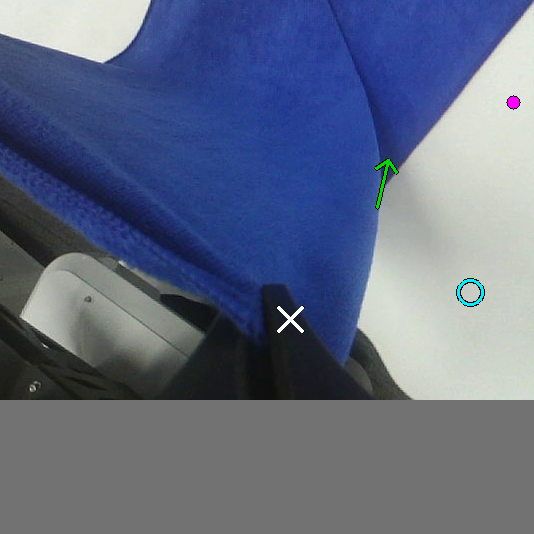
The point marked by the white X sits 10 centimeters from the camera.
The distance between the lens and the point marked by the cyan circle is 36 centimeters.
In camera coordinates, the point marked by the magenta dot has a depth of 37 centimeters.
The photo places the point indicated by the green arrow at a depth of 39 centimeters.
